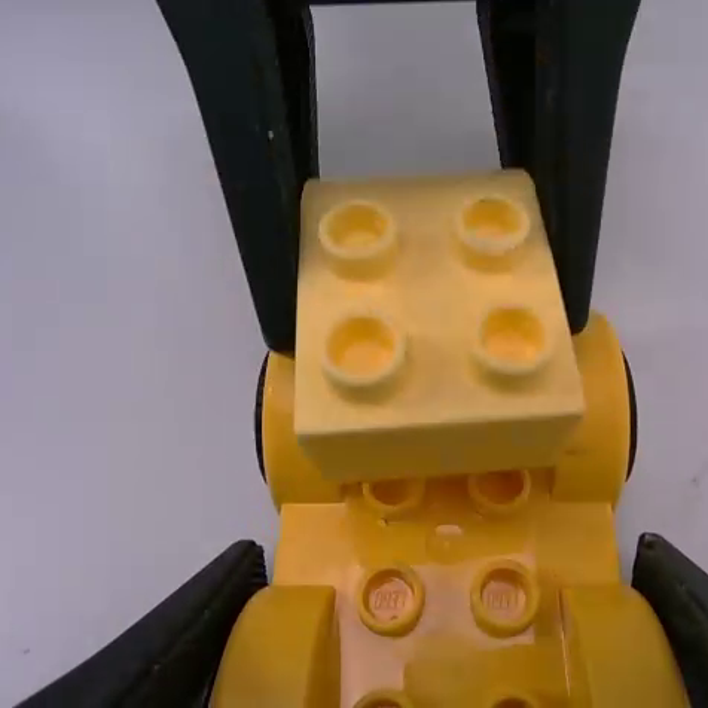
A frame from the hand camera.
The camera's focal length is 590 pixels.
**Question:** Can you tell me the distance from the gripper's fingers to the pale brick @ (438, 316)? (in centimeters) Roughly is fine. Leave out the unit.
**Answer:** 5

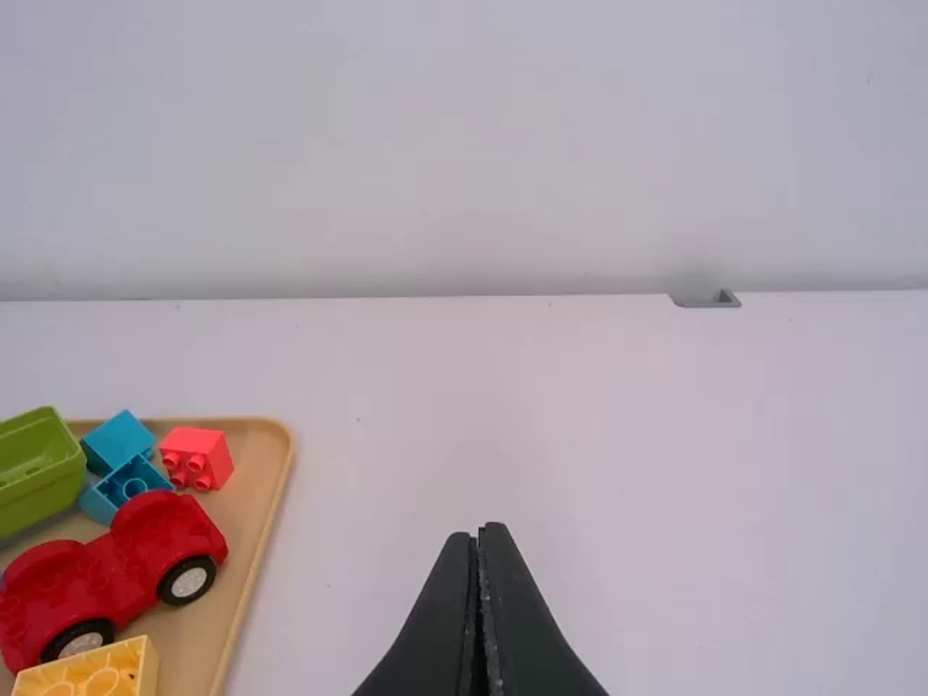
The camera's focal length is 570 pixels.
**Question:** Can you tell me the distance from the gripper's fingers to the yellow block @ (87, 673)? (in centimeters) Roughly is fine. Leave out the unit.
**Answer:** 24

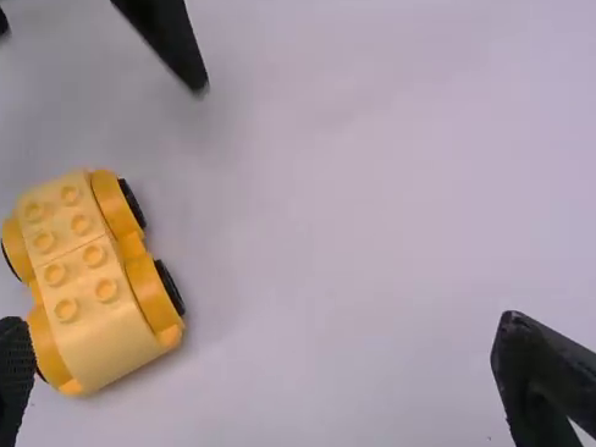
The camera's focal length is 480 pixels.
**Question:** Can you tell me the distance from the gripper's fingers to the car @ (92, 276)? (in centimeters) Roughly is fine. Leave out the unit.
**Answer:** 12

